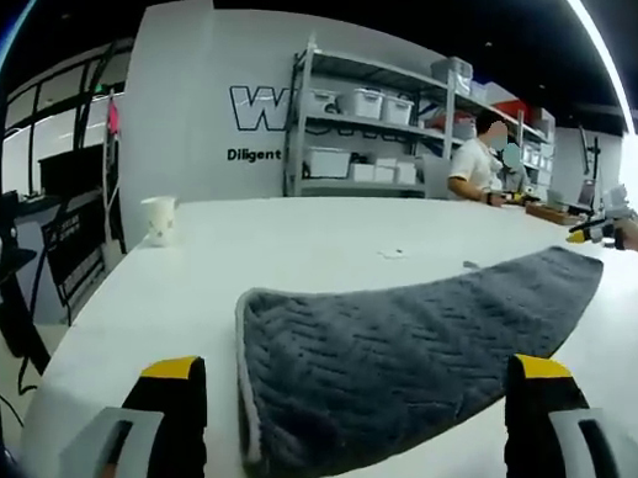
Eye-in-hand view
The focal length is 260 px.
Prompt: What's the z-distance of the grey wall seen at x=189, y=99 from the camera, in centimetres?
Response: 201.8 cm

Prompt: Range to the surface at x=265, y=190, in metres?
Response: 2.574 m

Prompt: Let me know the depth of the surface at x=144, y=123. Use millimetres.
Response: 1880 mm

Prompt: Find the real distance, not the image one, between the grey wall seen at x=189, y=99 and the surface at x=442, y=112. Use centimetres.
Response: 292.7 cm

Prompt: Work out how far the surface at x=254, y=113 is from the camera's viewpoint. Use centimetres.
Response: 231.3 cm

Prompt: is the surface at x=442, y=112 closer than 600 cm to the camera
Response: yep

